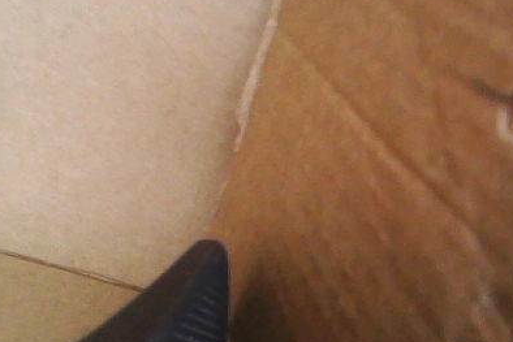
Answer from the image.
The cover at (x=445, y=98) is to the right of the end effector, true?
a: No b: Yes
b: Yes
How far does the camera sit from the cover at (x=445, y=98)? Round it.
3 in
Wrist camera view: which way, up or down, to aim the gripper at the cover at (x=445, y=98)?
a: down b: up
b: up
